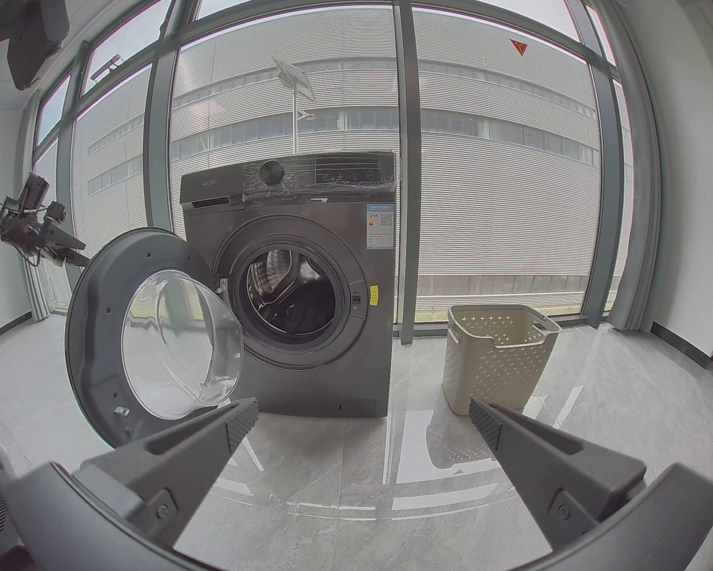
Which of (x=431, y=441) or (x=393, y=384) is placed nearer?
(x=431, y=441)

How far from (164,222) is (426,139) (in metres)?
1.54

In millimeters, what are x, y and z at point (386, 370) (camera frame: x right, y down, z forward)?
(90, 253, 653)

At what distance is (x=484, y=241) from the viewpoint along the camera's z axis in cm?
111.6

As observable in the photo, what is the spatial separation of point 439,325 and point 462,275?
1.044 feet

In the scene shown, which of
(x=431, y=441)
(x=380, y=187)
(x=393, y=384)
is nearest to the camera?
(x=380, y=187)

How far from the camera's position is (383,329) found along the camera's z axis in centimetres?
61.0

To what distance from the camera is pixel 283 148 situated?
1.04 meters

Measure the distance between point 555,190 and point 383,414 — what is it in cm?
150.1

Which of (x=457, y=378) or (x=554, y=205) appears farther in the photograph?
(x=554, y=205)

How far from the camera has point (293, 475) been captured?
0.52 m

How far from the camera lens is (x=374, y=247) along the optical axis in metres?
0.54

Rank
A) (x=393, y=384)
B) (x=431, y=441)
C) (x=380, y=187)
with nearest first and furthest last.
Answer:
(x=380, y=187) → (x=431, y=441) → (x=393, y=384)

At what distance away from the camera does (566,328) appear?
48.15 inches

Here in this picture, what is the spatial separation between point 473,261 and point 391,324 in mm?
809

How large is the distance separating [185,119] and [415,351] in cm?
190.2

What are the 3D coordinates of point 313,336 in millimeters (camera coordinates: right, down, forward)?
(-129, 150, 661)

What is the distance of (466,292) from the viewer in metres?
1.23

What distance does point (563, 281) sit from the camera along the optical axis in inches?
47.16

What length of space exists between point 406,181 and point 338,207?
1.934ft

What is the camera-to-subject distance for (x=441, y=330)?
125.3 cm

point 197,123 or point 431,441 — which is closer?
point 431,441

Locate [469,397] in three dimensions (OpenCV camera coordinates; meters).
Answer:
(0.383, 0.380, 0.676)
